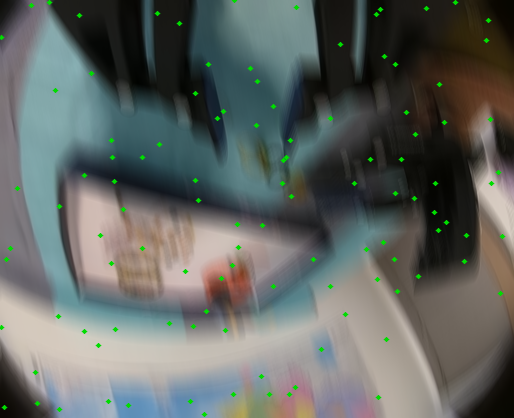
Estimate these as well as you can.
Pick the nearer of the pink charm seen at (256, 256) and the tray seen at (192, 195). The tray, it seems.
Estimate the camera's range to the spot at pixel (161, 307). It's roughly 295 millimetres from the lens.
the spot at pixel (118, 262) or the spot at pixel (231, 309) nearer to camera Pretty sure it's the spot at pixel (118, 262).
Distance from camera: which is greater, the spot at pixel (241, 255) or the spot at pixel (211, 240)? I'd go with the spot at pixel (241, 255).
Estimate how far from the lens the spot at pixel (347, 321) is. It's about 632 millimetres away.
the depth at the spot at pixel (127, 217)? It's 147 millimetres away.
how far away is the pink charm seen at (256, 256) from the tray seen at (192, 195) Roughly 146 millimetres.
